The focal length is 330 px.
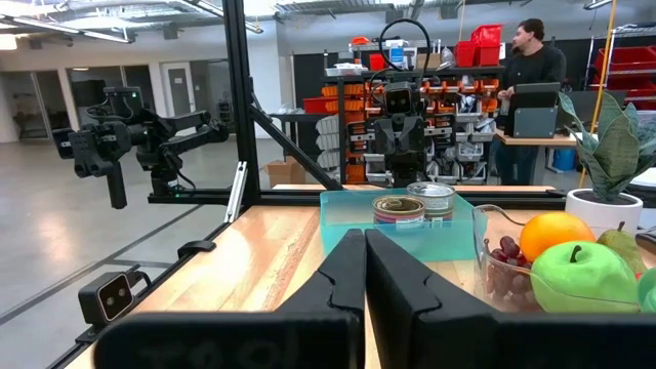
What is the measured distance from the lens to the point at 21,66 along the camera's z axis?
4.746 meters

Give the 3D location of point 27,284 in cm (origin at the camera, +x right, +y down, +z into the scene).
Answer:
(-193.7, 62.5, 209.3)

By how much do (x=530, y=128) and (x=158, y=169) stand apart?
6.815 feet

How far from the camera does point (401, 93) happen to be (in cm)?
56.5

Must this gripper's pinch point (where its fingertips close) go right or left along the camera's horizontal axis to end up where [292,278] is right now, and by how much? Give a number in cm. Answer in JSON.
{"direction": "left", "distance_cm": 6.5}

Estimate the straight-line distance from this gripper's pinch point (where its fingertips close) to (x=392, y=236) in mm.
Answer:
396

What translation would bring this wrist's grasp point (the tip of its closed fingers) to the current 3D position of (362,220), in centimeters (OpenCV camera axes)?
(4.9, 4.6, 51.3)

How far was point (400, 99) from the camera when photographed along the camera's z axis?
0.572 meters

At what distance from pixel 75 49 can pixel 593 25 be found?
7.217 m

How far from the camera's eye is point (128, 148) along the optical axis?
2.245ft

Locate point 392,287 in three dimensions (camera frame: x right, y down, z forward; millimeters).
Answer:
(13, 21, 70)

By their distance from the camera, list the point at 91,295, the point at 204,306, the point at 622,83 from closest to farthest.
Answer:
the point at 91,295
the point at 204,306
the point at 622,83

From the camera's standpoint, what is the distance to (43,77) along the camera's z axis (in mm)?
4811

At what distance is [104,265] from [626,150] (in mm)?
2736

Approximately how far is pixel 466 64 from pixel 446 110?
0.992ft

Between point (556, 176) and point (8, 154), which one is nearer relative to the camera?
point (556, 176)

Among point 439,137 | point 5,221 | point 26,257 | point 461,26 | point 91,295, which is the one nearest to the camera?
point 91,295

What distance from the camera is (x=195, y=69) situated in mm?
4948

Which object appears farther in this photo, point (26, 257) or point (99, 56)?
point (99, 56)

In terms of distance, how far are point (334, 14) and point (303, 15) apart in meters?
0.436

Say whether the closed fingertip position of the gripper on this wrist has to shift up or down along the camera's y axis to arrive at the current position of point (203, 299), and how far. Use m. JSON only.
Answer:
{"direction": "down", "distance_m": 0.130}

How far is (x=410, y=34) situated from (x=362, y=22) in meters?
0.737

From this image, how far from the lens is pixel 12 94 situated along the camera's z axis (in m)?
4.841

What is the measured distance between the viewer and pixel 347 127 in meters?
2.697

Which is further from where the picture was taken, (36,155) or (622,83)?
(36,155)

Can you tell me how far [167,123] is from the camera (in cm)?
79.9

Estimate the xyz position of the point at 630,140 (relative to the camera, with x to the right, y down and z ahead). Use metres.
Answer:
(0.409, -0.062, 0.447)
